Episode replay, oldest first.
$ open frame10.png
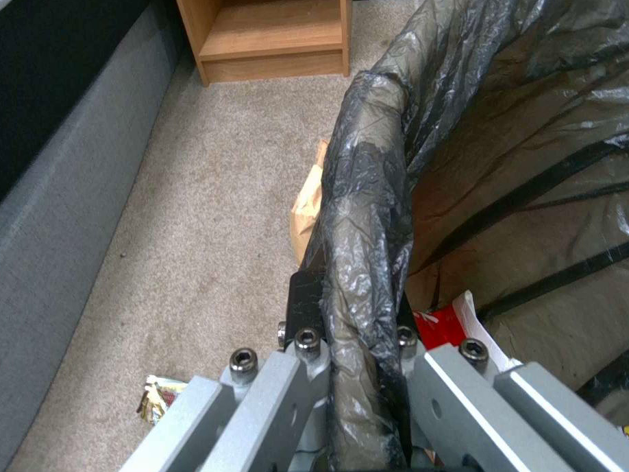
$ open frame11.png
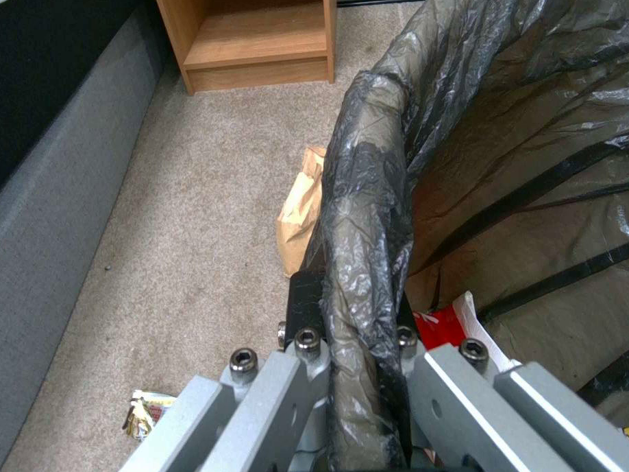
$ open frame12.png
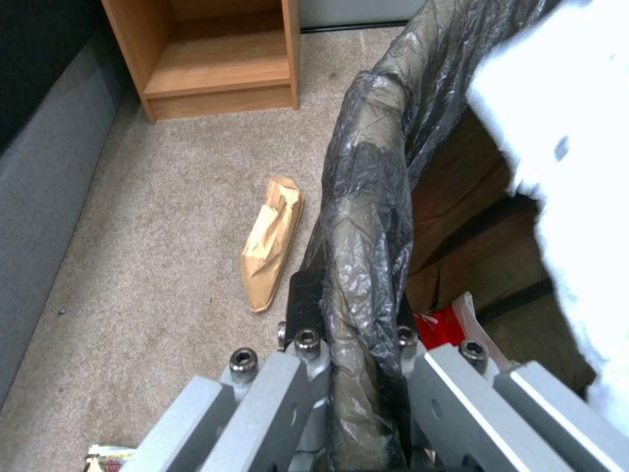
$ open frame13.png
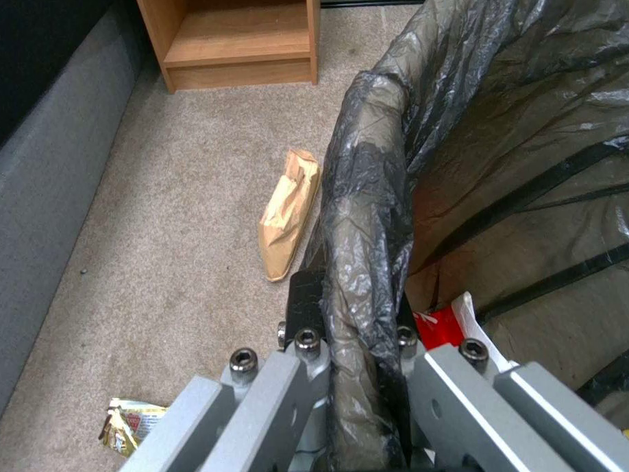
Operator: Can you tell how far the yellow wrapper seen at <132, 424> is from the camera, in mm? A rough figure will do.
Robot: about 448 mm
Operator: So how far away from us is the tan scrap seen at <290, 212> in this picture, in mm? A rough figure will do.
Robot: about 549 mm
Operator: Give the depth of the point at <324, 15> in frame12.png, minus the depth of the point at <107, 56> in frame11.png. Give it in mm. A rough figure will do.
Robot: 311 mm
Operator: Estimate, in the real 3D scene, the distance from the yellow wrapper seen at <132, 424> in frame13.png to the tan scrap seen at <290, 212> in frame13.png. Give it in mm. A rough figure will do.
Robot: about 319 mm
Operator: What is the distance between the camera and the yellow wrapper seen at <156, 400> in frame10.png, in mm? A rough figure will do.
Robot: about 445 mm
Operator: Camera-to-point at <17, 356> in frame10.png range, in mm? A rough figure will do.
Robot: about 465 mm
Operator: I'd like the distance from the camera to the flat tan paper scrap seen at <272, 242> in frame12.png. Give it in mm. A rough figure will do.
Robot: about 545 mm
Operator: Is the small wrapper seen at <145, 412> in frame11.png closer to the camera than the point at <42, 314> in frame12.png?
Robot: yes
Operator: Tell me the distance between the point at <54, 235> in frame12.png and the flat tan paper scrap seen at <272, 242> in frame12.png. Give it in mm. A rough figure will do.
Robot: about 423 mm
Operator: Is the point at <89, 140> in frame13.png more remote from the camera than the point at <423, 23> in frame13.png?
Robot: yes
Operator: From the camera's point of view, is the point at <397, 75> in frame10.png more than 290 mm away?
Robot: no
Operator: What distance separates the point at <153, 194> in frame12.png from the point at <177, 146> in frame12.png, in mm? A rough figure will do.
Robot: about 118 mm
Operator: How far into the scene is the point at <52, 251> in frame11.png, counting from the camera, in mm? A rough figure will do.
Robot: about 535 mm
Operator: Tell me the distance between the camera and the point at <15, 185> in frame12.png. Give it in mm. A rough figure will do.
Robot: about 536 mm
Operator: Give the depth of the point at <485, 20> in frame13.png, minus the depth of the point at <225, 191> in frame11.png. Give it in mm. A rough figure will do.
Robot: -498 mm
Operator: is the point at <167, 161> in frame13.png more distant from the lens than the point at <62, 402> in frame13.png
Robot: yes
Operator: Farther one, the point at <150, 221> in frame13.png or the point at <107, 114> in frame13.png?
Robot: the point at <107, 114> in frame13.png
